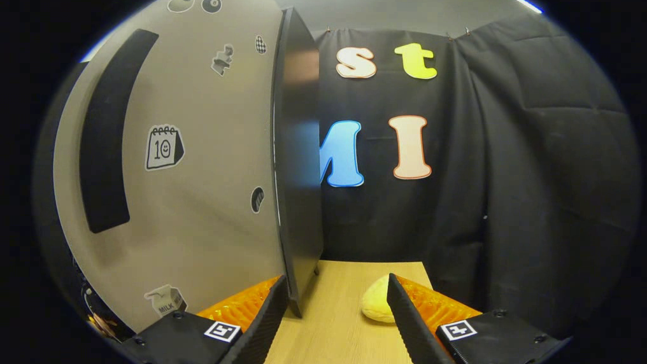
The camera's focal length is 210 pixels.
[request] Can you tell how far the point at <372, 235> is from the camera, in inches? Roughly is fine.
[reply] Approximately 33 in
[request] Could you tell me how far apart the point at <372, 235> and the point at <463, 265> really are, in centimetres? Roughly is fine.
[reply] Approximately 48 cm
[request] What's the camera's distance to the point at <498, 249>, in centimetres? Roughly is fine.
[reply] Approximately 54 cm
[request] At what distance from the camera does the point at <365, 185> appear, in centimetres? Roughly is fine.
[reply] Approximately 82 cm
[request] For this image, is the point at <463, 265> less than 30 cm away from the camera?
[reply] No
